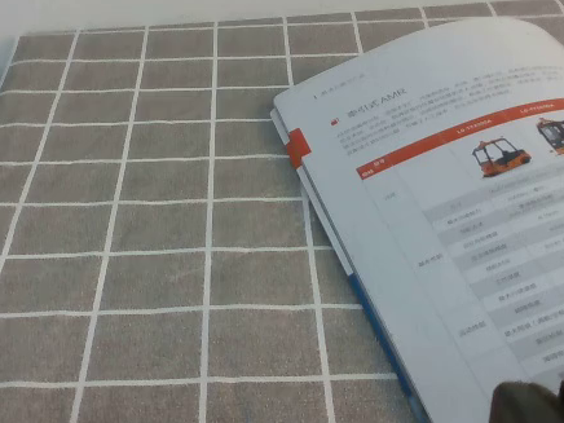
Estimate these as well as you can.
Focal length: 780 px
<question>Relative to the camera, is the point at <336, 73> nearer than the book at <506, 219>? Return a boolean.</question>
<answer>false</answer>
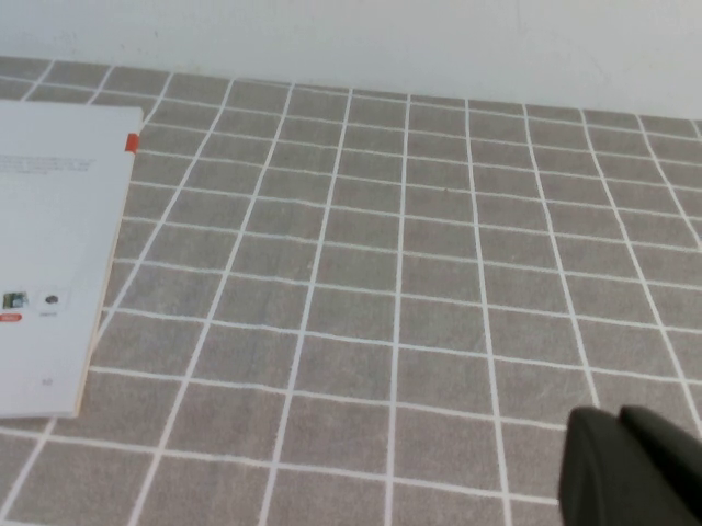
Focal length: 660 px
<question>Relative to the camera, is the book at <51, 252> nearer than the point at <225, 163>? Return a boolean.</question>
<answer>true</answer>
